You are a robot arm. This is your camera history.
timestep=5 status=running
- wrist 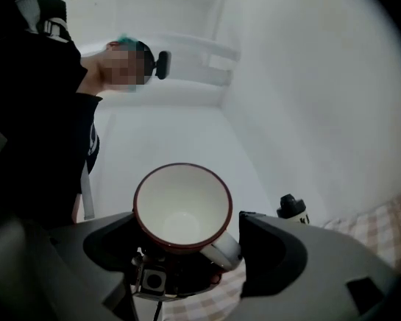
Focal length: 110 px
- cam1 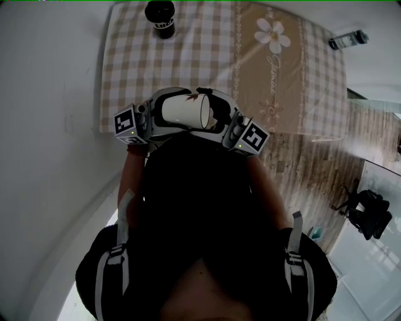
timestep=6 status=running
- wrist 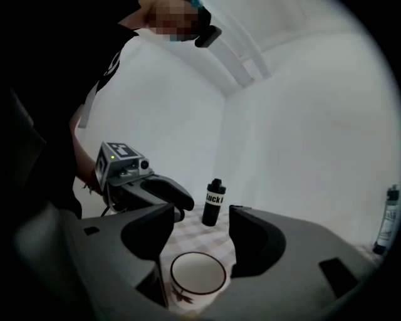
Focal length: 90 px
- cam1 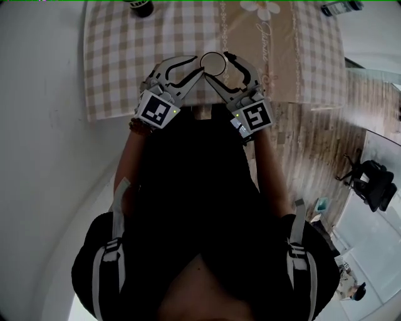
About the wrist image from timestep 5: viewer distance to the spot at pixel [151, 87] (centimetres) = 73.0
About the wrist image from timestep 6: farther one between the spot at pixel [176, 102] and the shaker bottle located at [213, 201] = spot at pixel [176, 102]
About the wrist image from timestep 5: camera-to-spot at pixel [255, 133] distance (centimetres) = 66.7
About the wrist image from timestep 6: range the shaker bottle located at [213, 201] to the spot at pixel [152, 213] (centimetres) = 36.0
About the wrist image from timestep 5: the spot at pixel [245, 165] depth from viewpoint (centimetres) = 71.2
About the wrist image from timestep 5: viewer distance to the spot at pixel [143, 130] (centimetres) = 67.6
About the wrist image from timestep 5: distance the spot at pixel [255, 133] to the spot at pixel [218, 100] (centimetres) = 53.3
